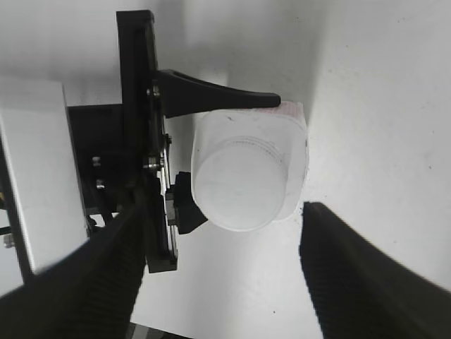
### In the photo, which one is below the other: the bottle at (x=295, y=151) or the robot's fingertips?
The robot's fingertips.

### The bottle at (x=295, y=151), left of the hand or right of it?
Right.

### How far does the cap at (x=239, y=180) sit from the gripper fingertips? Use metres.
0.027 metres.

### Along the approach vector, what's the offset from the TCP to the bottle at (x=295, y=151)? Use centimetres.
4.8 centimetres.

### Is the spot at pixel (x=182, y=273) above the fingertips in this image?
No.

